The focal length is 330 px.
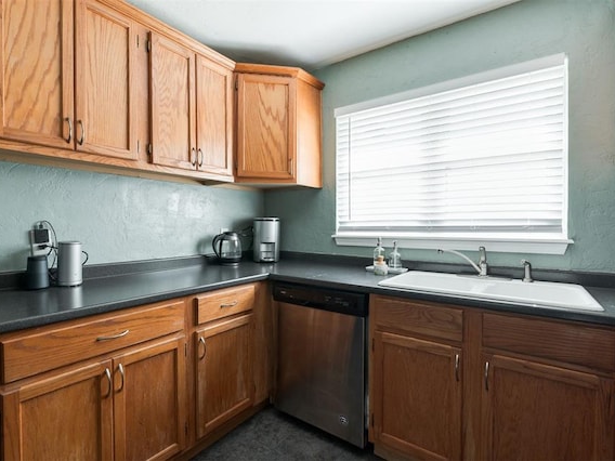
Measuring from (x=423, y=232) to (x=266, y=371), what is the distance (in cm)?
136

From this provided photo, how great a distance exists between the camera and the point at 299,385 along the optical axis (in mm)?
1975

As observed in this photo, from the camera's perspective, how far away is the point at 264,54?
2426mm

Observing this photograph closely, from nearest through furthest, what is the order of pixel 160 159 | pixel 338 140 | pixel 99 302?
pixel 99 302
pixel 160 159
pixel 338 140

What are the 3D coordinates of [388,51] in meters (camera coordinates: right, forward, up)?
(0.56, 2.29, 1.24)

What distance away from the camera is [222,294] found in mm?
1800

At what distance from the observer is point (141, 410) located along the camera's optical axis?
1455 millimetres

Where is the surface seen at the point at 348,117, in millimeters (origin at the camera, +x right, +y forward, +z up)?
(307, 2502, 855)

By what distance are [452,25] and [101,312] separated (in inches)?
96.0

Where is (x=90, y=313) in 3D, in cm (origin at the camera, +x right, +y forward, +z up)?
(-83, 125, -31)

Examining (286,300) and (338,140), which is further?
(338,140)

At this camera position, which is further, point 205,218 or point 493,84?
point 205,218

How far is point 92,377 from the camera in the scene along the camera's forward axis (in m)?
1.28

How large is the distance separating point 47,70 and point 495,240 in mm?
2357

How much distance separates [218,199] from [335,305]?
133 centimetres

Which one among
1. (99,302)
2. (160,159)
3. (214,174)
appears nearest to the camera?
(99,302)

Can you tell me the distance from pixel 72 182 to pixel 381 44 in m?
2.12

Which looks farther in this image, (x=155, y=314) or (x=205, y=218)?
(x=205, y=218)

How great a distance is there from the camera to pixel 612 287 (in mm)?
1606

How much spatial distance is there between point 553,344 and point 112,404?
175 cm

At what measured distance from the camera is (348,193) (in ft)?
8.32

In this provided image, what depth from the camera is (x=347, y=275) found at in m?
2.03

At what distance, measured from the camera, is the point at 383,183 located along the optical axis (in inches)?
92.9
